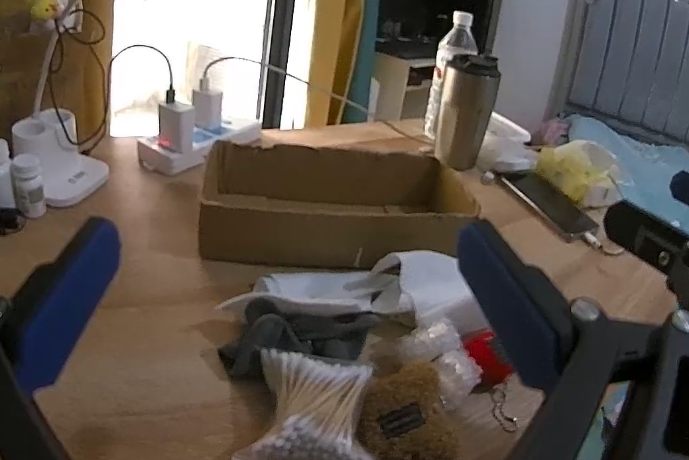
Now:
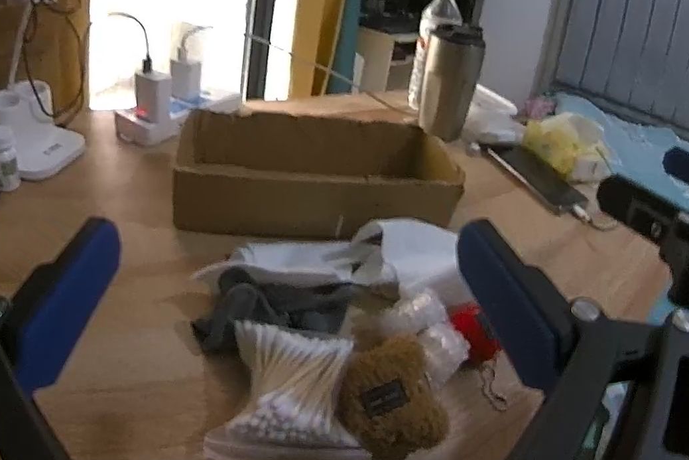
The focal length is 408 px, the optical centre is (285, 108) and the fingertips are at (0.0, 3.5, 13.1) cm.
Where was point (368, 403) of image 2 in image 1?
[386, 425]
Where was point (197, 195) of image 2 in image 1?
[222, 227]
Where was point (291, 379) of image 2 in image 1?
[314, 403]
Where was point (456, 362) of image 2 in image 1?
[469, 386]
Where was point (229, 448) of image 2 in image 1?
out of view
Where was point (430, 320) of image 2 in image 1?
[446, 347]
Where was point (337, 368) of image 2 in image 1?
[357, 393]
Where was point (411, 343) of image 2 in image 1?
[427, 369]
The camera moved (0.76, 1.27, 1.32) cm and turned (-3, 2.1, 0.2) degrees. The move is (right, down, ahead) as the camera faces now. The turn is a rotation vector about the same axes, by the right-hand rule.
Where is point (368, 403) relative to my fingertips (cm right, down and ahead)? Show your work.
Same point in image 1: (386, 425)
Lens distortion: too large to triangulate
Depth by eye ≈ 17.6 cm
Right of the camera ≈ 4.6 cm
Down from the camera ≈ 16.1 cm
From the fingertips = (right, down, depth) − fingertips = (4.6, 16.1, 17.6) − (0.0, 3.5, 13.1) = (4.6, 12.6, 4.5) cm
Would the fingertips close on that exact spot? no
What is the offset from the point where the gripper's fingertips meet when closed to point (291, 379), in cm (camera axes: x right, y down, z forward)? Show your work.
Same point in image 1: (314, 403)
Lens distortion: too large to triangulate
Depth by eye ≈ 18.8 cm
Right of the camera ≈ 0.3 cm
Down from the camera ≈ 14.9 cm
From the fingertips = (right, down, depth) − fingertips = (0.3, 14.9, 18.8) − (0.0, 3.5, 13.1) = (0.3, 11.4, 5.7) cm
Would the fingertips close on that exact spot? no
